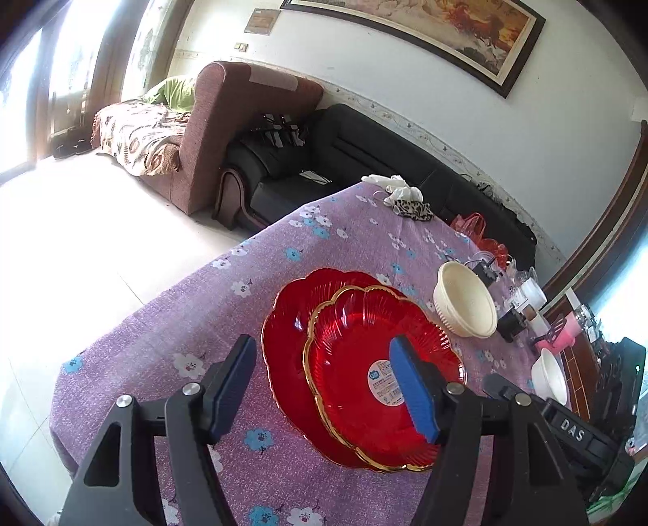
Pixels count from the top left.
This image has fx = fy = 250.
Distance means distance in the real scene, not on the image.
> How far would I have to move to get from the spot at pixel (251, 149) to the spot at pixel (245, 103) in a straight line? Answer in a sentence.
The vector from the spot at pixel (251, 149) to the spot at pixel (245, 103) has a length of 254 millimeters.
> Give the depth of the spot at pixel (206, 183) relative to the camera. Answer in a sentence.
The spot at pixel (206, 183) lies at roughly 1231 millimeters from the camera.
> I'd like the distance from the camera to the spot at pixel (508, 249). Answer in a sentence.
Relative to the camera, the spot at pixel (508, 249) sits at a depth of 1303 millimeters.
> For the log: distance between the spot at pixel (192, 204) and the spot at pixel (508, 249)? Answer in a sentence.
As the crow flies, the spot at pixel (192, 204) to the spot at pixel (508, 249) is 1995 millimeters.
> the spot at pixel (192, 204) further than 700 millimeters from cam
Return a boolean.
True
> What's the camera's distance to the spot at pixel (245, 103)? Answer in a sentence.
The spot at pixel (245, 103) has a depth from the camera of 987 millimeters.
